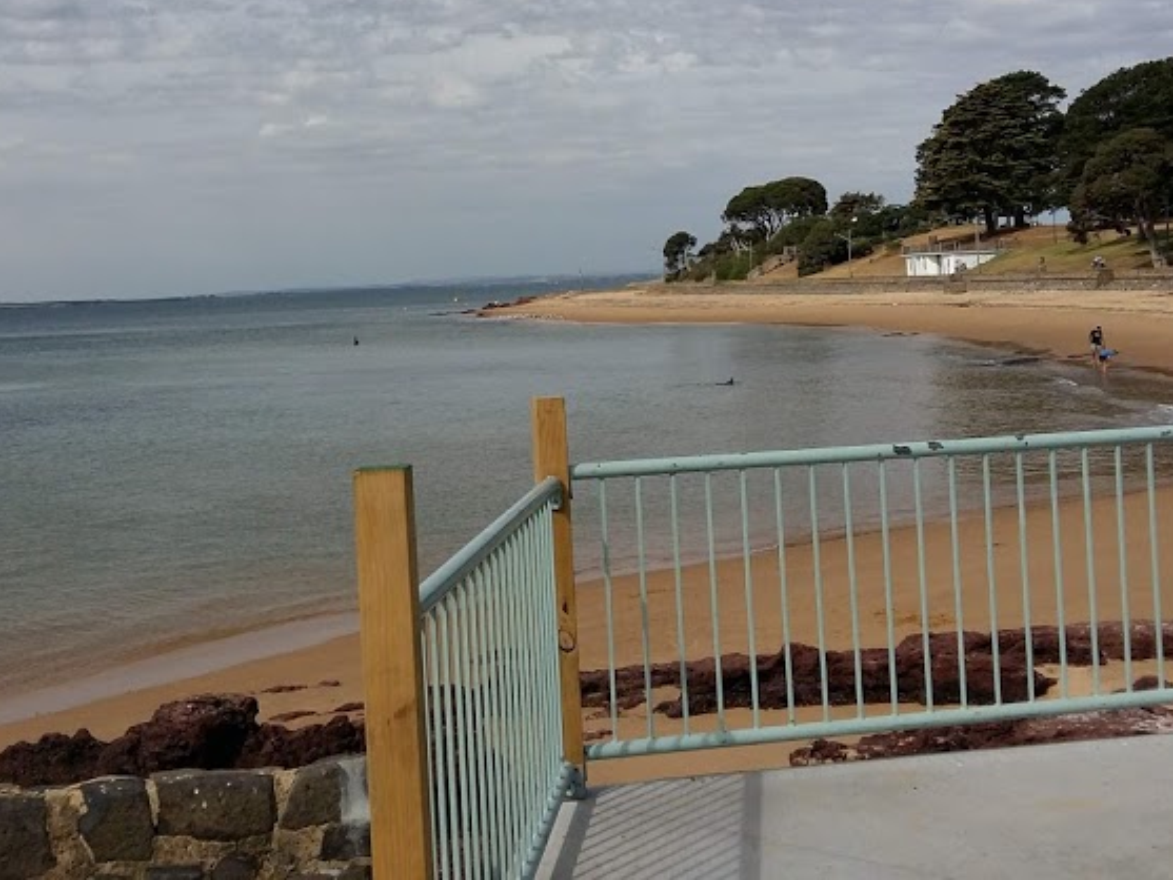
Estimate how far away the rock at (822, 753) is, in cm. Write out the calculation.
Opposite edges: (787, 756), (856, 749)
Real span ~ 32.8 cm
Span in pixels = sqrt((856 - 787)**2 + (756 - 749)**2) = 69 px
Focal length ~ 1410 px
Distance = focal length * real span / span in pixels = 1410 * 32.8 / 69 = 670.3 cm
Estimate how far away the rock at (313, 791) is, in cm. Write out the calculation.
Opposite edges: (281, 801), (344, 801)
Real span ~ 23.8 cm
Span in pixels = 344 - 281 = 63 px
Distance = focal length * real span / span in pixels = 1410 * 23.8 / 63 = 532.7 cm
